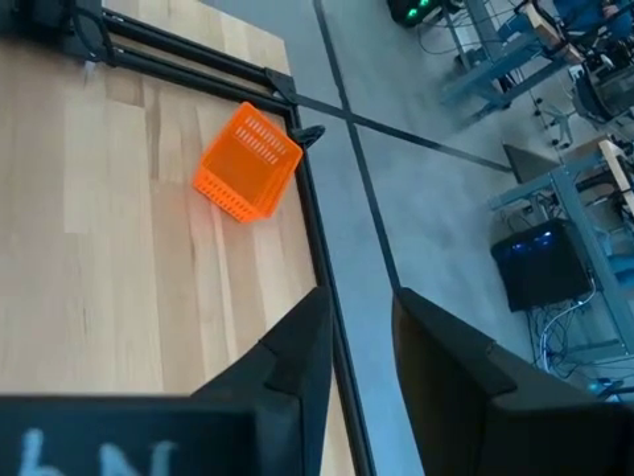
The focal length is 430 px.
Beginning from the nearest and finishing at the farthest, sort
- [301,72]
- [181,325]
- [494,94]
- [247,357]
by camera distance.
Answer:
[247,357] < [181,325] < [301,72] < [494,94]

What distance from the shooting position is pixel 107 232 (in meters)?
0.468

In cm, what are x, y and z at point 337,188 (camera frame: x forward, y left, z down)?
(194.6, -9.4, -22.7)

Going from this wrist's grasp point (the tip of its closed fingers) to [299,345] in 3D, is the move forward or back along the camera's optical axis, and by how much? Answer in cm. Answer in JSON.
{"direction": "back", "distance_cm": 3.4}

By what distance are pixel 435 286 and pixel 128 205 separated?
6.160 feet

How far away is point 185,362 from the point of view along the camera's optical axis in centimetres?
47.1

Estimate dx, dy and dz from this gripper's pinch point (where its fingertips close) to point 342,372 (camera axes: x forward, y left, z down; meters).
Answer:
(0.481, -0.025, 0.168)

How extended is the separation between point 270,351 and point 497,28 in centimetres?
331.0

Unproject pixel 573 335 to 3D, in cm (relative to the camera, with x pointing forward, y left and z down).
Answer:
(275.8, -168.3, 63.6)

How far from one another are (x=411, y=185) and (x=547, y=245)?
0.891m

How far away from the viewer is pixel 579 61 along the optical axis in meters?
2.633

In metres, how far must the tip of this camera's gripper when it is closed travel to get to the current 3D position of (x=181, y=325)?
0.416

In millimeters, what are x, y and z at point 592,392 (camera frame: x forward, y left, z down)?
(2745, -1799, 1005)

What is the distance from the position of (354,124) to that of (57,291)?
1973 mm

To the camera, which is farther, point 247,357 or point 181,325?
point 181,325

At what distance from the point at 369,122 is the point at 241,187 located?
1.848 meters

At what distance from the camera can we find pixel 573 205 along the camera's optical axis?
2543 mm

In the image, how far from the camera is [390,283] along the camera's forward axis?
1942 mm

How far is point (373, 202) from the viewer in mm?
2072

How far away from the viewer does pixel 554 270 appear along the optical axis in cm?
242.9

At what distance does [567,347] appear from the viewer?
2.677 metres

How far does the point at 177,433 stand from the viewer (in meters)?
0.034

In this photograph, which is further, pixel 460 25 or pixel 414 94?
pixel 460 25

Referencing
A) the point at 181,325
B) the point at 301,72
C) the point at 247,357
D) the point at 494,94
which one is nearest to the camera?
the point at 247,357

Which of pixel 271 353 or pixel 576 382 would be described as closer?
pixel 271 353

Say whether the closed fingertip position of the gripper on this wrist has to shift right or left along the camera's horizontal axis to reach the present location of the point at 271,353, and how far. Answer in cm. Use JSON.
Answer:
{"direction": "left", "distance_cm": 1.8}

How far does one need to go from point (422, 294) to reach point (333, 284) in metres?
1.509
